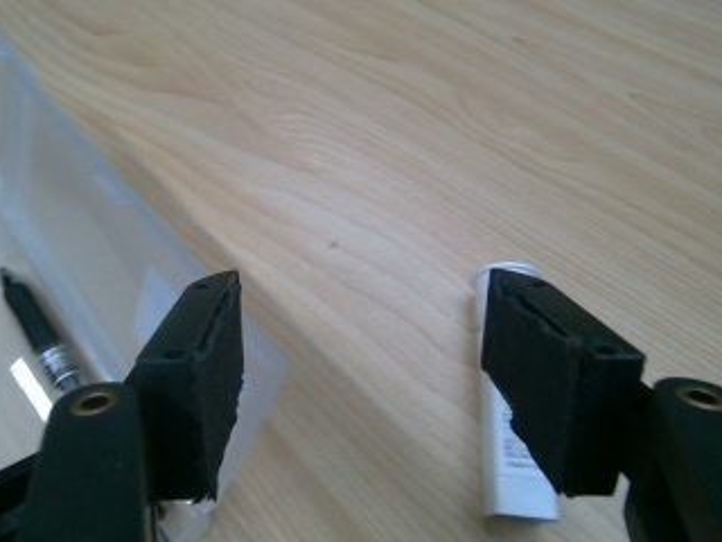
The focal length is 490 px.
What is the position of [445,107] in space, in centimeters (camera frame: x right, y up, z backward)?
(4.6, 9.0, -27.4)

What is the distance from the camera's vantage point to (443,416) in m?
0.187

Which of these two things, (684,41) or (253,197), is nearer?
(253,197)

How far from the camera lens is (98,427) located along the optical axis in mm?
59

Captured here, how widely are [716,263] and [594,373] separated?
0.630 feet

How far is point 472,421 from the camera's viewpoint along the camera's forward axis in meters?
0.186

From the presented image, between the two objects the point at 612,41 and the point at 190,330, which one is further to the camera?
the point at 612,41

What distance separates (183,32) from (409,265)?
0.228 meters

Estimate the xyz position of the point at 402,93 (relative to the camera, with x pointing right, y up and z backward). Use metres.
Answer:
(0.023, 0.100, -0.280)

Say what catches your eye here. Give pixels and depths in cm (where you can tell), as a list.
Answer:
- pen (37, 333): 19.1 cm
- white tube (508, 464): 15.9 cm
- box (86, 233)

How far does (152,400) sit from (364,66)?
267 millimetres

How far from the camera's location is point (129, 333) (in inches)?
7.90

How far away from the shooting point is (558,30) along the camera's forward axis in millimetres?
307

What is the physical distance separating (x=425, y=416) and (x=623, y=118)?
19.4cm

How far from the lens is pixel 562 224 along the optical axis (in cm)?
23.2

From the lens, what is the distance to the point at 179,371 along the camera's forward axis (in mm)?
68

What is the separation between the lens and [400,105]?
0.903ft

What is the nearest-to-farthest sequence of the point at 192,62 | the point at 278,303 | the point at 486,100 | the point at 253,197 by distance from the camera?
the point at 278,303, the point at 253,197, the point at 486,100, the point at 192,62
